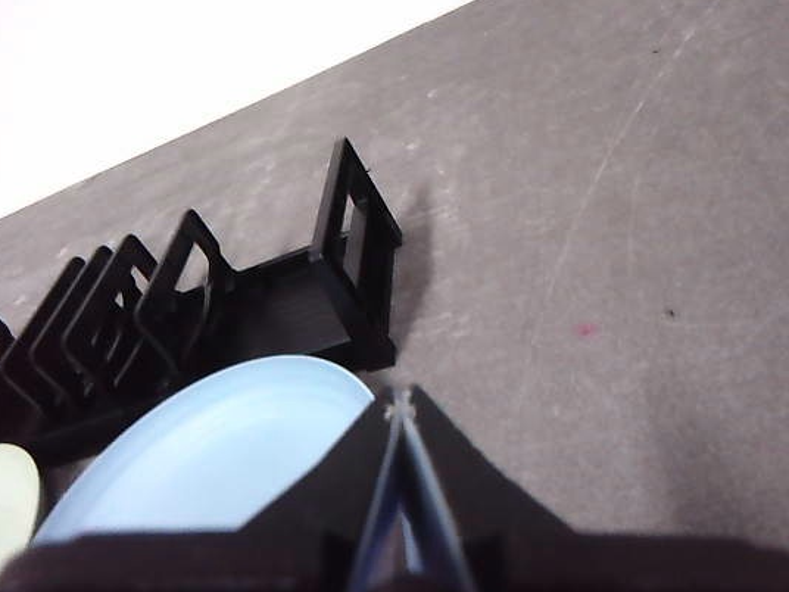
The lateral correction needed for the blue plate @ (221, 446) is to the left.
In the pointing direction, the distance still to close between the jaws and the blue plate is 16.3 centimetres.
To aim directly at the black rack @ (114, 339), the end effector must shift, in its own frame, down.
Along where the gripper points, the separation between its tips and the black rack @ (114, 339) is 24.8 centimetres.
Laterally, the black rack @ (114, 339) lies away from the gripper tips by 17.4 centimetres left.
